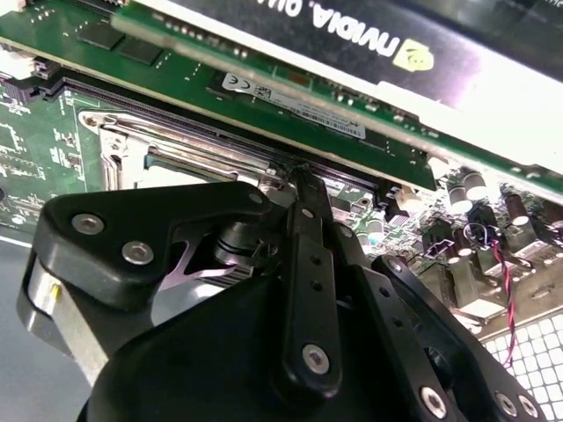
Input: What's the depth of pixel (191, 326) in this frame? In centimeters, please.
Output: Approx. 6.8 cm
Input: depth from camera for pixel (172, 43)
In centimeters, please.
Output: Approx. 4.4 cm
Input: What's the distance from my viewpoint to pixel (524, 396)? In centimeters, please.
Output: Approx. 8.5 cm
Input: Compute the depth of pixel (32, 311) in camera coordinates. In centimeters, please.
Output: Approx. 8.1 cm
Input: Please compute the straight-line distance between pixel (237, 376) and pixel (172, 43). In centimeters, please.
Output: Approx. 5.5 cm
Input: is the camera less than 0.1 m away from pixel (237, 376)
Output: Yes
